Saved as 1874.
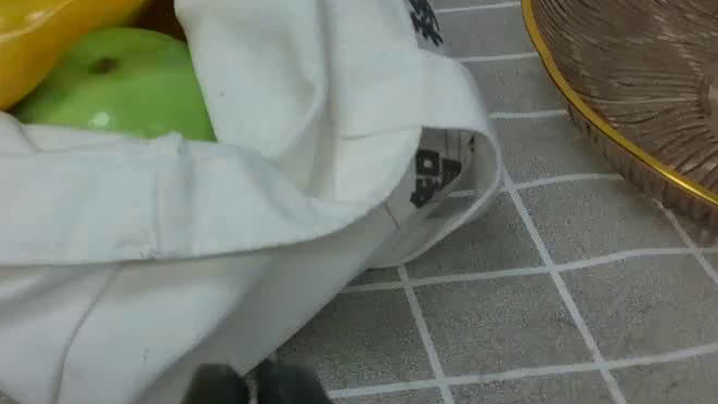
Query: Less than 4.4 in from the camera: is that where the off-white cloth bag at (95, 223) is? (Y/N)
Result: N
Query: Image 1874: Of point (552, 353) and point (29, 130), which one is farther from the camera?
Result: point (552, 353)
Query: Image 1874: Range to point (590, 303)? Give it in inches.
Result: 12.4 in
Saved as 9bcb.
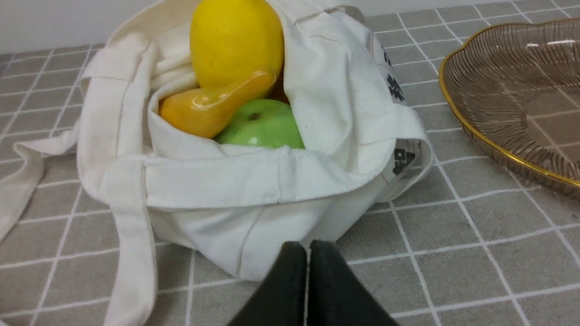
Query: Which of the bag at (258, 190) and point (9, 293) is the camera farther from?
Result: point (9, 293)
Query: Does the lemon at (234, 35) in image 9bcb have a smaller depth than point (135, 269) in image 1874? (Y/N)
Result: N
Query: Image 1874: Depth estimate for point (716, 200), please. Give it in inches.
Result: 12.1 in
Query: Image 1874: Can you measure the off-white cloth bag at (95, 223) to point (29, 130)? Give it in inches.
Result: 1.9 in
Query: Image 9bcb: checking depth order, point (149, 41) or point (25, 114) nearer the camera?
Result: point (149, 41)
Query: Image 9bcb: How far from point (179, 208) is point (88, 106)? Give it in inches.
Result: 4.3 in
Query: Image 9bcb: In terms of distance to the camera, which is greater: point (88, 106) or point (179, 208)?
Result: point (88, 106)
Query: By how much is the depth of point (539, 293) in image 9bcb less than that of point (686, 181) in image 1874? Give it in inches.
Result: 2.3 in
